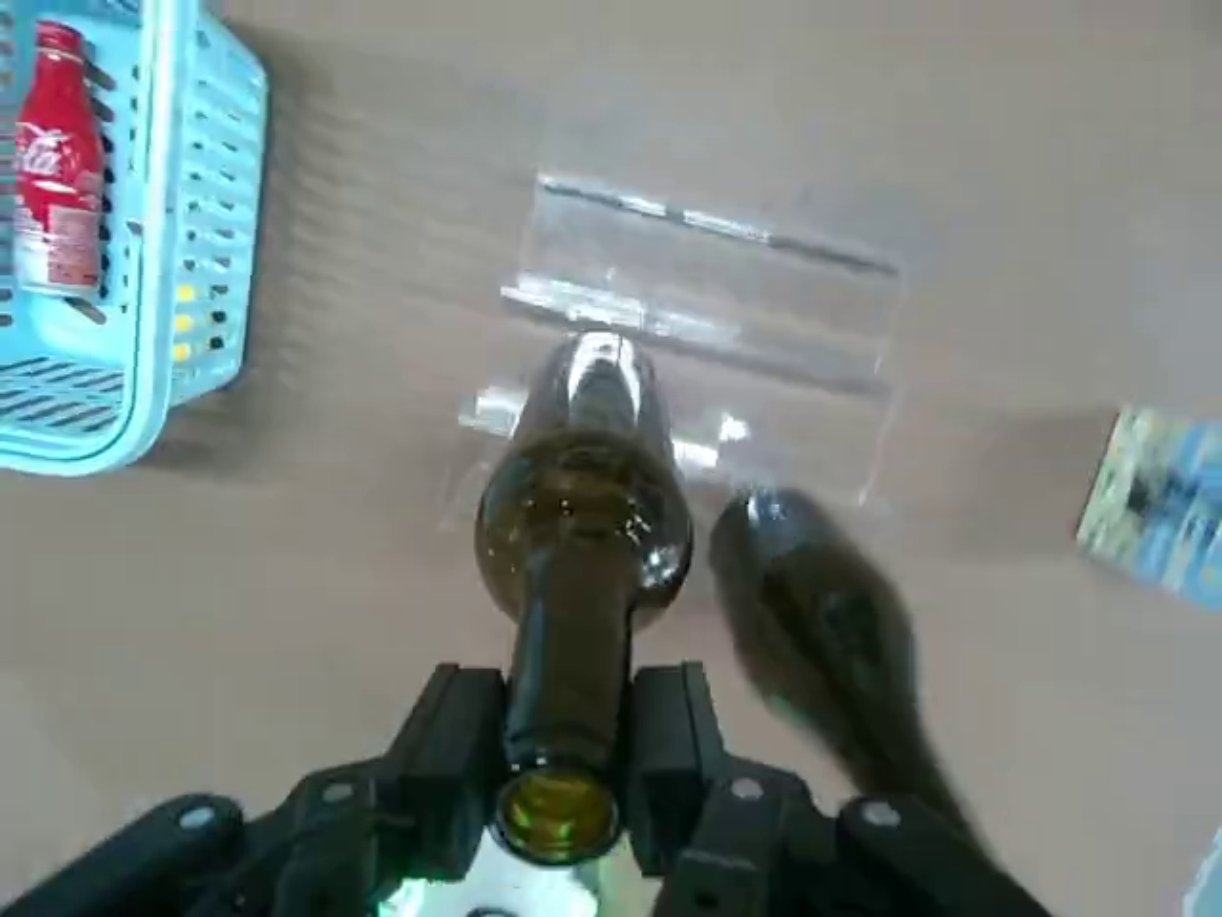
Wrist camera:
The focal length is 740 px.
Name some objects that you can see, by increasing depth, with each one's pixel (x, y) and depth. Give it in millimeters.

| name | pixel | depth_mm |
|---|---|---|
| red bottle | [58, 144] | 521 |
| light blue plastic basket | [86, 388] | 536 |
| blue patterned box | [1152, 512] | 559 |

